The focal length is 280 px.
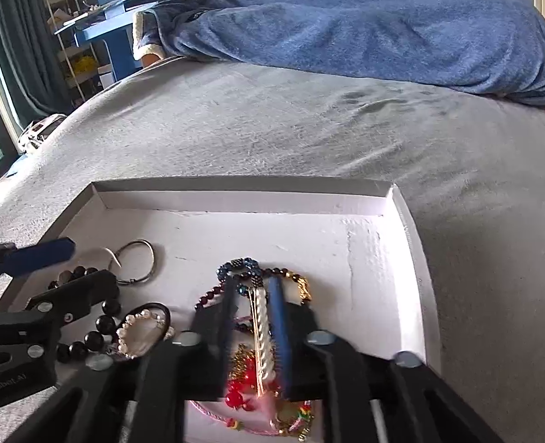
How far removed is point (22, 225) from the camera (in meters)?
0.26

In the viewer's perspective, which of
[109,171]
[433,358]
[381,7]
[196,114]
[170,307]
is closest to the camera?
[433,358]

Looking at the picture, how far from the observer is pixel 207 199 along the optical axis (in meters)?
0.24

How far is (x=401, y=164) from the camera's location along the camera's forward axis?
0.970 ft

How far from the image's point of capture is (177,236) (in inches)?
9.13

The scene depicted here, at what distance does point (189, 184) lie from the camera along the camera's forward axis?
0.24m

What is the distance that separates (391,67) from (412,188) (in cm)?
51.9

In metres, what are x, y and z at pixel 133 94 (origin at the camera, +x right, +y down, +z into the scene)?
(-0.318, -0.297, 0.553)

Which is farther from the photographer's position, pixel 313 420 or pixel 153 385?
pixel 313 420

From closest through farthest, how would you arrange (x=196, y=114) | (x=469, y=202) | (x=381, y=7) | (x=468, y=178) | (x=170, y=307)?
(x=170, y=307) < (x=469, y=202) < (x=468, y=178) < (x=196, y=114) < (x=381, y=7)

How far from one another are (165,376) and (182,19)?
1.02 metres

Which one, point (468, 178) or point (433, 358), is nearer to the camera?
point (433, 358)

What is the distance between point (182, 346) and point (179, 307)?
0.386ft

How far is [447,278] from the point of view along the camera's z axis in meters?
0.18

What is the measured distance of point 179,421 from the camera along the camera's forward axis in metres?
0.05

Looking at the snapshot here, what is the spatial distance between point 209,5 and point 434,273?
113.1 cm

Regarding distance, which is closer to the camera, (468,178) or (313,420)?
(313,420)

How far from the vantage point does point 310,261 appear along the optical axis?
202 mm

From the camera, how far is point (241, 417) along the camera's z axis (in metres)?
0.12

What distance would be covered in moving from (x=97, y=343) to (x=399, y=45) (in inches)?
31.94

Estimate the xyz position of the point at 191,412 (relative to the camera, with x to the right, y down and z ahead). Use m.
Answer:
(-0.043, 0.108, 0.127)

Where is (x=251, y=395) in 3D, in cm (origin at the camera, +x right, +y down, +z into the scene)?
(-1.0, 9.3, 13.1)

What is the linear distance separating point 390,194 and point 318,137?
17.1cm
